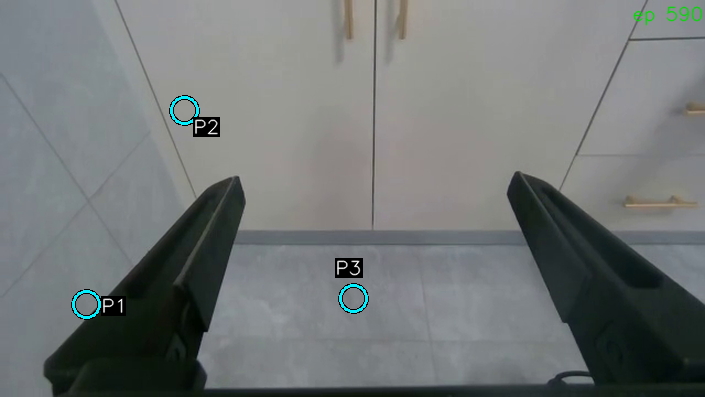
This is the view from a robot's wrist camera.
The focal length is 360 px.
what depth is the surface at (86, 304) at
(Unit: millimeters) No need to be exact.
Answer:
around 501 mm
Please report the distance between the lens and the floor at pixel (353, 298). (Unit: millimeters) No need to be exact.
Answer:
around 830 mm
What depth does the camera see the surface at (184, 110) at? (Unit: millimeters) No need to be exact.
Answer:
around 634 mm
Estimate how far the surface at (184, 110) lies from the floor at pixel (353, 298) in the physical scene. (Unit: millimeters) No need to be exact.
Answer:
around 531 mm
